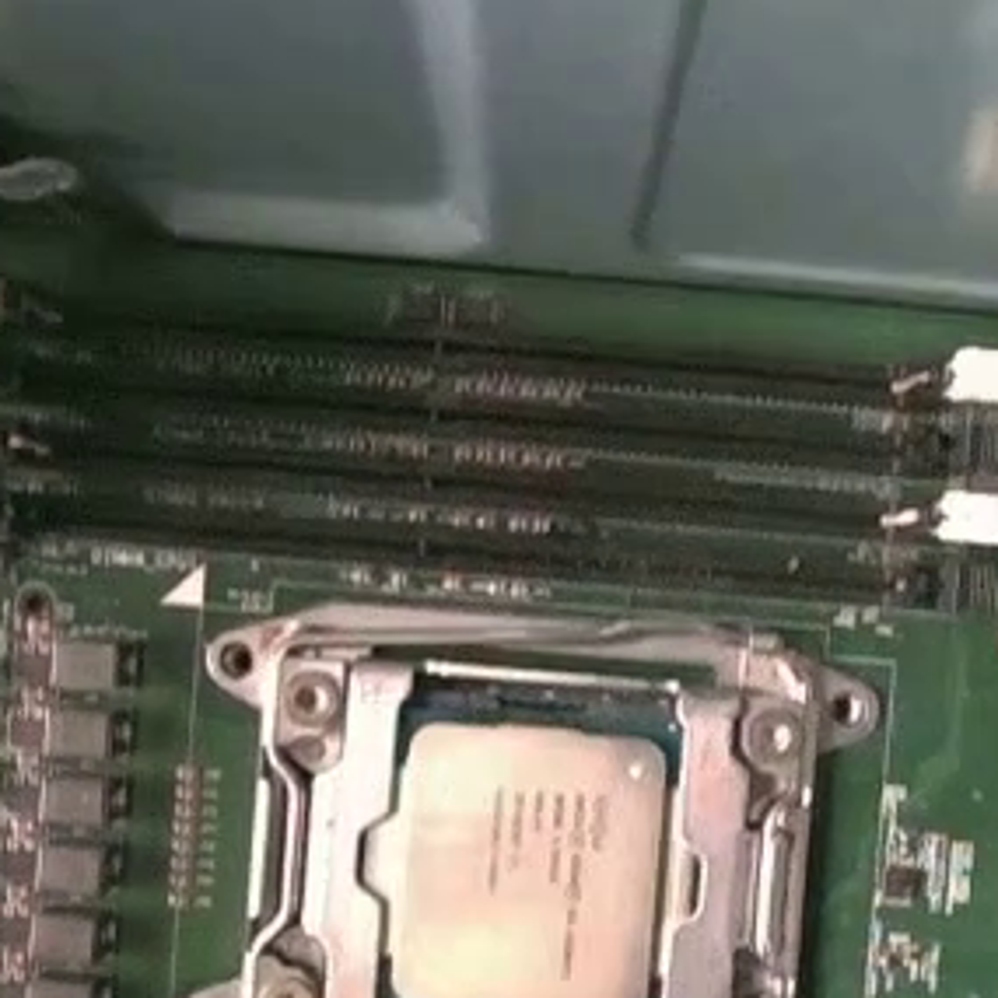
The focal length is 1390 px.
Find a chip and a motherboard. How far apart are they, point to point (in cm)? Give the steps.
Chip: pixel (516, 863), depth ≈ 20.9 cm
Motherboard: pixel (243, 747), depth ≈ 21.6 cm
Gap in the image plane ≈ 4.6 cm
Depth gap = 21.6 - 20.9 = 0.7 cm
Straight-line distance = √(gap in the image plane² + depth gap²) = √(4.6² + 0.7²) = 4.7 cm
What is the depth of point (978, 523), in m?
0.20
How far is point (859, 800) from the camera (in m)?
0.22
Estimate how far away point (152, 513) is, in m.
0.21
